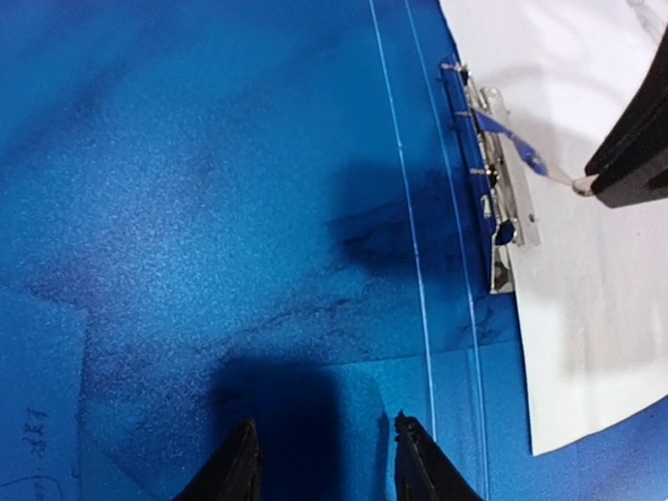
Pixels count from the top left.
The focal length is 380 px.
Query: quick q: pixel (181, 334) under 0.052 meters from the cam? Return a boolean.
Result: False
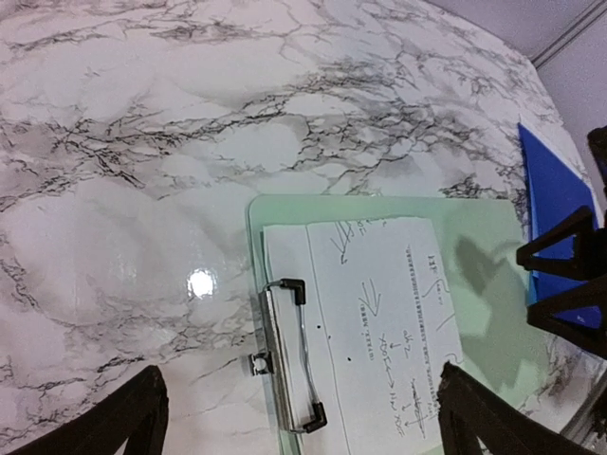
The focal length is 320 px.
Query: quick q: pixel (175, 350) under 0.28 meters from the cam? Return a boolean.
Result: True
